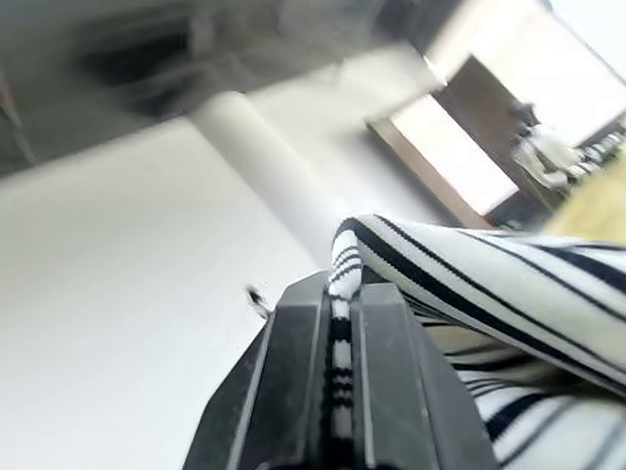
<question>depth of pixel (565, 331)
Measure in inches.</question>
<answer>3.3 inches</answer>
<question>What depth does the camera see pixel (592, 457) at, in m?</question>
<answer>0.081 metres</answer>
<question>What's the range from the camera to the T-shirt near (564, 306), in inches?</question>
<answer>3.3 inches</answer>
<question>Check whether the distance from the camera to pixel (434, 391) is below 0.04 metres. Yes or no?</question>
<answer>No</answer>
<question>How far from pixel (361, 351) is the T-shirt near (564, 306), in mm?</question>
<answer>53 millimetres</answer>
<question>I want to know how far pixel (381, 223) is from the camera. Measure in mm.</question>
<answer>105 millimetres</answer>
